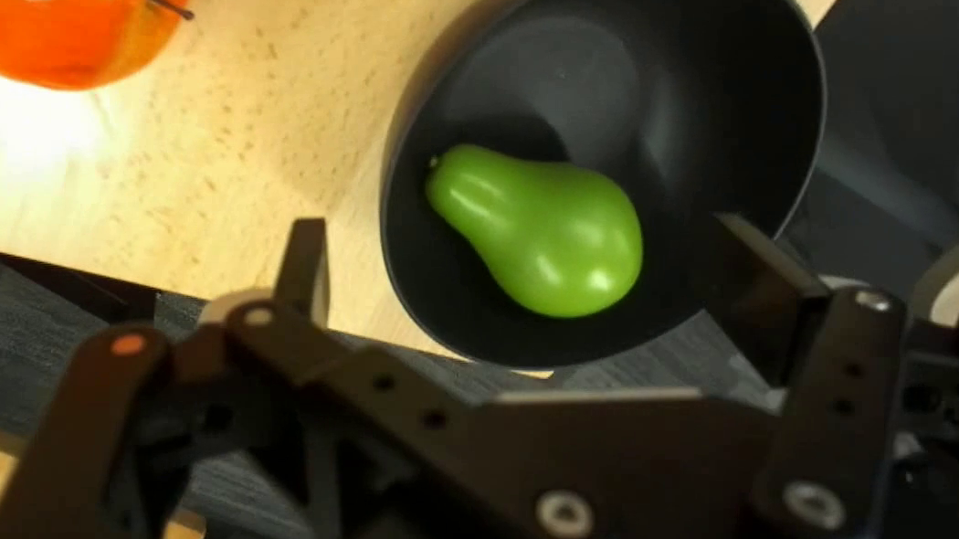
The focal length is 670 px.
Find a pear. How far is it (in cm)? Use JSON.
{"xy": [549, 241], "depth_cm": 26.1}
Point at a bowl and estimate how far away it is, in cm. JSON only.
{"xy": [700, 45], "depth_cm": 26.8}
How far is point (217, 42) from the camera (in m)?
0.24
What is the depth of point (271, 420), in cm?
10.7
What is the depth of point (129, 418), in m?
0.09
